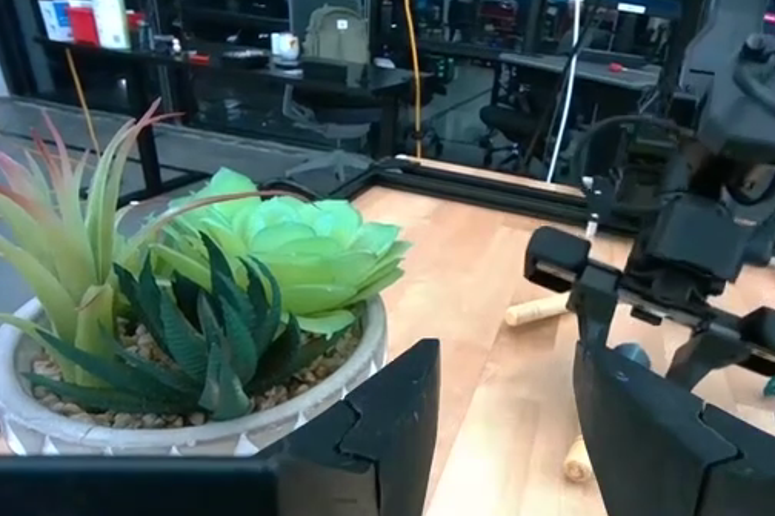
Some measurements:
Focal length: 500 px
If I want the jaws centered on the white plant pot seen at (40, 432) vertically in the wrist view, how far up or down do I go (cm)?
3.2 cm down

Which way is the potted plant seen at (172, 353) from the fingertips, left or right, and how far (cm)?
9.3 cm to the left

How far sideways must you move the gripper to be aligned with the white plant pot seen at (40, 432) (cm)?
12.5 cm to the left

